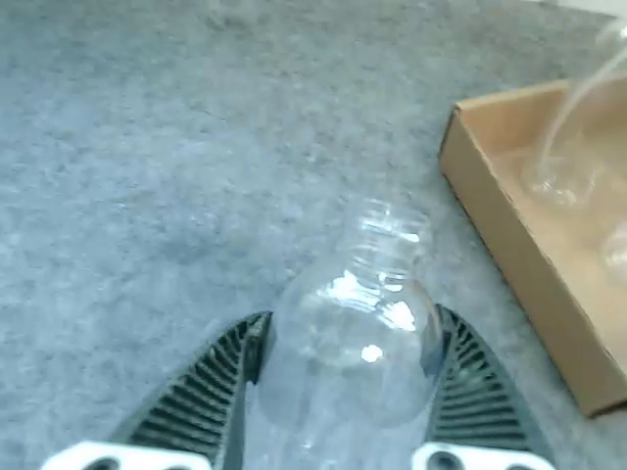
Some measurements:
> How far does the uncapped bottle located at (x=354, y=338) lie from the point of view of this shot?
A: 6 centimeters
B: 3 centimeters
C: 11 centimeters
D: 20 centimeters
C
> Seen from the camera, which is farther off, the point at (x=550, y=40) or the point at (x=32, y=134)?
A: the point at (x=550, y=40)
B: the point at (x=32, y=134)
A
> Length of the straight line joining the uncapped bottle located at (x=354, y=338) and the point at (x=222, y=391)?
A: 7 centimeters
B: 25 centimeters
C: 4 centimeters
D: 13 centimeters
C
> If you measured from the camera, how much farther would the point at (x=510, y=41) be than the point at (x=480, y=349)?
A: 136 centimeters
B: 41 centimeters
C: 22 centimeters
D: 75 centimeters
C
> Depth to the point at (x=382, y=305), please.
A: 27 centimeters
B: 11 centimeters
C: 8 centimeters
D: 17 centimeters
B
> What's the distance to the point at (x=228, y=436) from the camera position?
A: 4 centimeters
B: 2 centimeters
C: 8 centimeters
C
